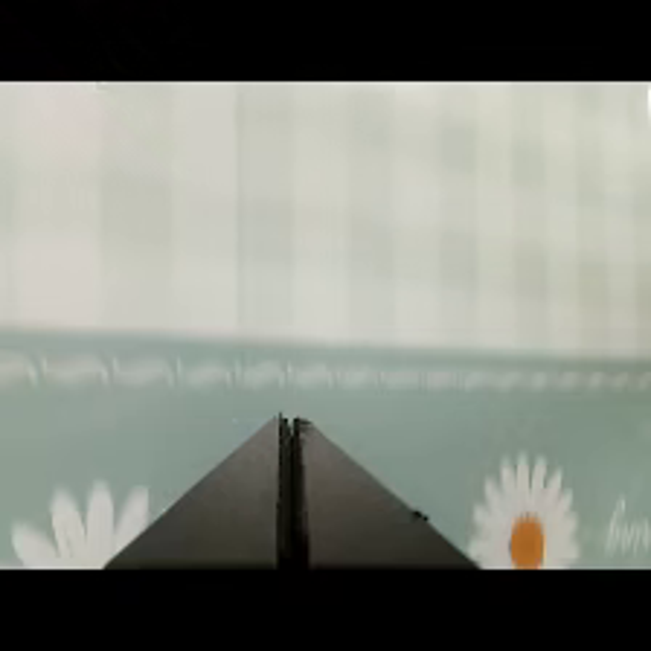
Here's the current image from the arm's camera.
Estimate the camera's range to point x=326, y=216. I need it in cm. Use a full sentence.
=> The distance between the lens and point x=326, y=216 is 43.1 cm.
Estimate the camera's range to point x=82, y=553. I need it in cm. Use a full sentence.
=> The distance between the lens and point x=82, y=553 is 33.8 cm.
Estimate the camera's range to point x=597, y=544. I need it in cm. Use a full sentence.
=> The distance between the lens and point x=597, y=544 is 55.0 cm.
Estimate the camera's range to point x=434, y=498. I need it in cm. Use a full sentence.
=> The distance between the lens and point x=434, y=498 is 46.3 cm.
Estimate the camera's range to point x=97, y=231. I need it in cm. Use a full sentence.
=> The distance between the lens and point x=97, y=231 is 35.1 cm.
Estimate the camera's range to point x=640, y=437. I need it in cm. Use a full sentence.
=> The distance between the lens and point x=640, y=437 is 59.6 cm.
